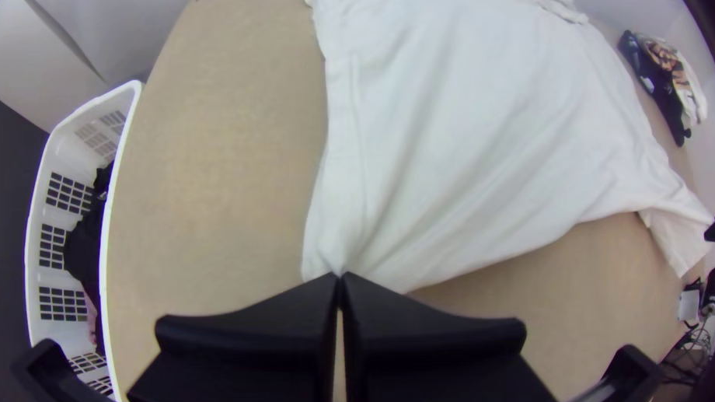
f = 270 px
Work out how far the surface at (398, 218) is from the camera's viewpoint. -> approximately 0.169 meters
Work out how far the surface at (226, 46) is from the camera's viewpoint. -> approximately 0.289 meters
Work out how far the surface at (410, 201) is from the camera's viewpoint. -> approximately 0.175 meters
